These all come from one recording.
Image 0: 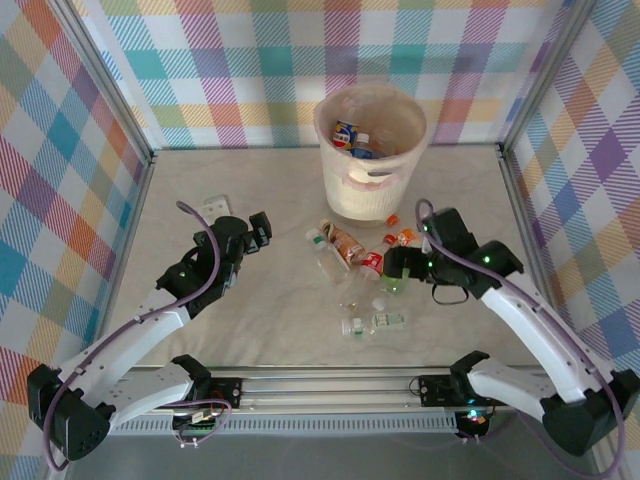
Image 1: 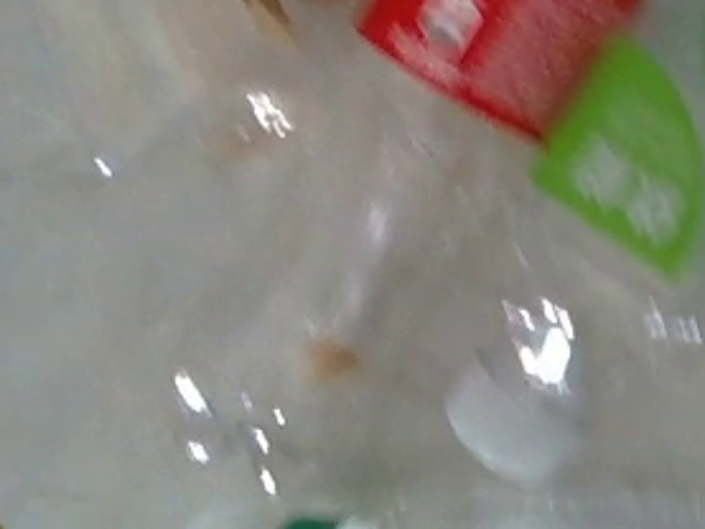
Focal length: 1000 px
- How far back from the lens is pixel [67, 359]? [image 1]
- roughly 0.355 meters
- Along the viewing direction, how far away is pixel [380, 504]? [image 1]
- roughly 0.302 meters
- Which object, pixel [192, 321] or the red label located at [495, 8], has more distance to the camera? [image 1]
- pixel [192, 321]
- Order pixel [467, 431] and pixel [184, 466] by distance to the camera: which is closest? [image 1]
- pixel [467, 431]
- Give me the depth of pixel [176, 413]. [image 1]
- roughly 0.335 meters
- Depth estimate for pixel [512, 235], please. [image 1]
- roughly 0.245 meters
